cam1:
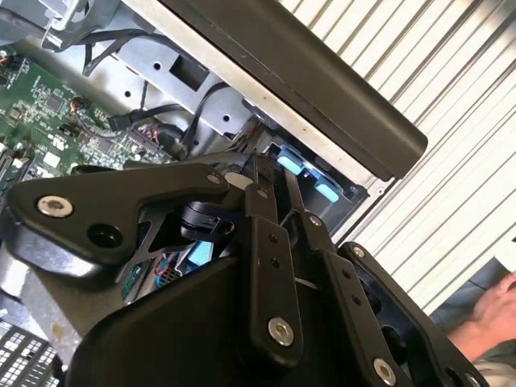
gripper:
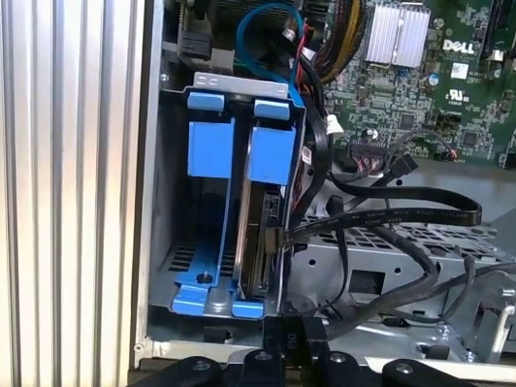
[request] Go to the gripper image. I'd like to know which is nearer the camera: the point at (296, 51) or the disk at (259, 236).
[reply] The disk at (259, 236).
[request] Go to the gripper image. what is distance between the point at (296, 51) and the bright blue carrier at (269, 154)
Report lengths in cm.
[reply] 8.2 cm.
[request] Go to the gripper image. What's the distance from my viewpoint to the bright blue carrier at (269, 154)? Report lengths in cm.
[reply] 18.6 cm.
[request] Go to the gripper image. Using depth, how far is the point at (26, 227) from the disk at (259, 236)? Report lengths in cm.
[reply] 25.3 cm.
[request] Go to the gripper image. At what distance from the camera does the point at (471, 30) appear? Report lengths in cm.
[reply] 30.9 cm.
